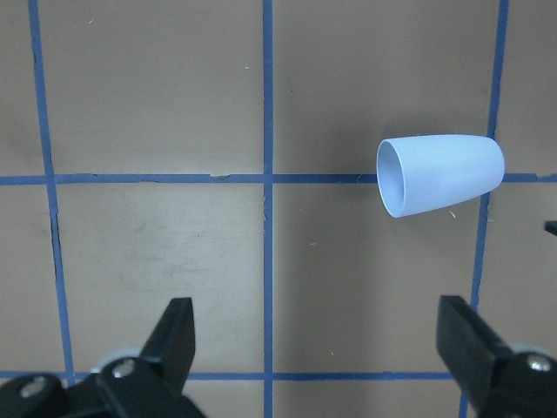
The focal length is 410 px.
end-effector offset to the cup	0.126 m right; 0.023 m up; 0.231 m forward
